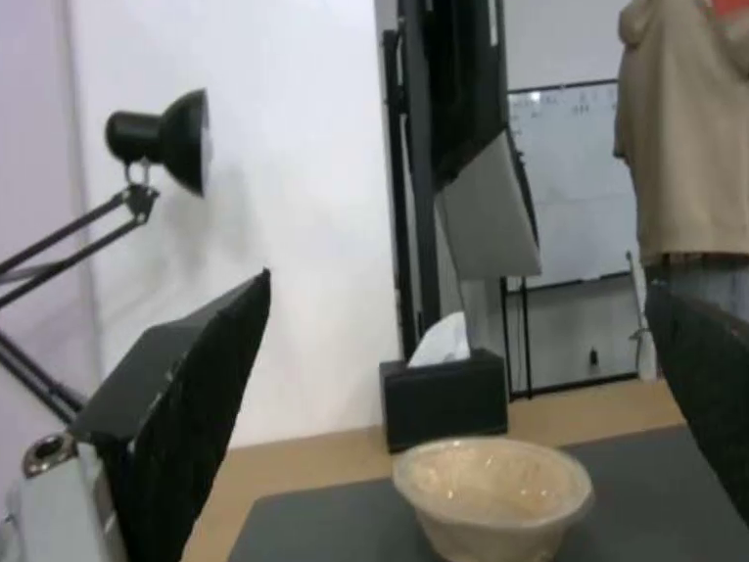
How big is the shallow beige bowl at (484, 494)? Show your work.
True span ≈ 13.3 cm
Endpoints: (440, 555), (523, 442)
Apparent span = sqrt((523 - 440)^2 + (555 - 442)^2) = 140 px
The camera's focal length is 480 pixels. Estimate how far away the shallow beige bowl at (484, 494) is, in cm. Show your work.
Depth = focal length * true span / apparent span = 480 * 13.3 / 140 = 45.6 cm
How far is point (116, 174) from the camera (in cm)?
83.2
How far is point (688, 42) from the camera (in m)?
1.306
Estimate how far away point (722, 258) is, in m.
1.314
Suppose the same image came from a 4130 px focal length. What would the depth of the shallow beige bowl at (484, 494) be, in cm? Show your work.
Depth = focal length * true span / apparent span = 4130 * 13.3 / 140 = 392.4 cm
